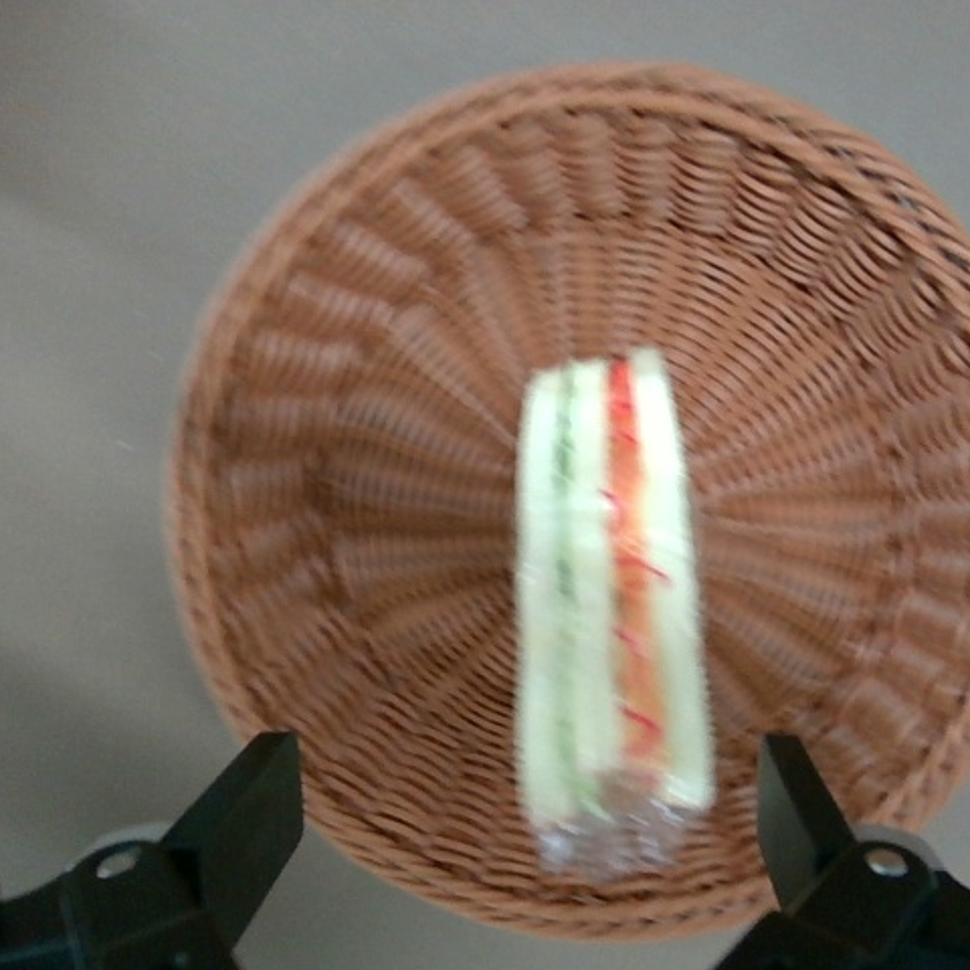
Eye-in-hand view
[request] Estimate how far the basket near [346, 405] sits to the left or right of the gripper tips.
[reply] 8.1 cm to the left.
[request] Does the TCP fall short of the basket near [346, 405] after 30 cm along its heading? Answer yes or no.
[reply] No.
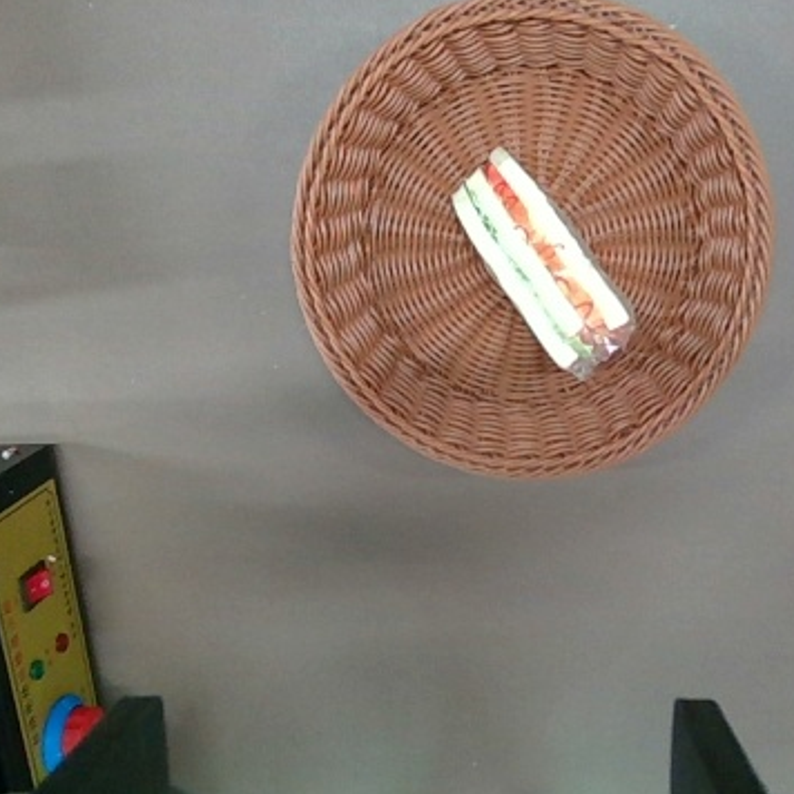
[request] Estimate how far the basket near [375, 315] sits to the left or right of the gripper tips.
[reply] 6.2 cm to the left.
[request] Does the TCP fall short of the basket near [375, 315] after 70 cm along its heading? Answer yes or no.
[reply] No.
